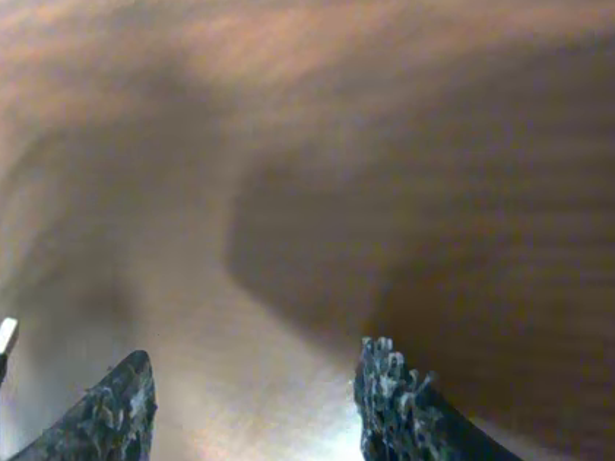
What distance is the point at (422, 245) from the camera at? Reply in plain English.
The point at (422, 245) sits about 0.092 metres away.

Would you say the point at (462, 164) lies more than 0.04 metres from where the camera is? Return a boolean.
True

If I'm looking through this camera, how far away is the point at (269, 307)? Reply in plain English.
Approximately 0.113 metres.

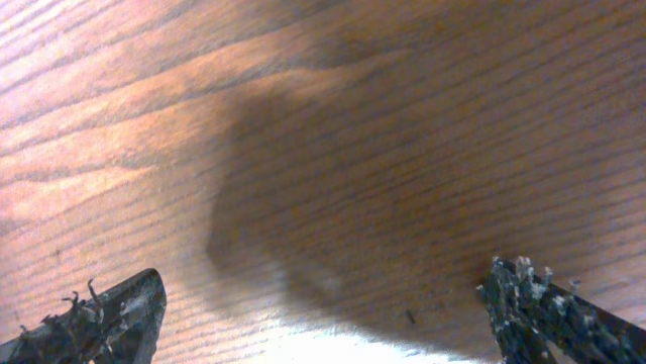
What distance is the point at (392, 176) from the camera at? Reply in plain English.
The point at (392, 176) sits about 0.105 metres away.

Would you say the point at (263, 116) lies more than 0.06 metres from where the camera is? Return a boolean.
True

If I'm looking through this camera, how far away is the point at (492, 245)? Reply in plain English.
Approximately 0.097 metres.

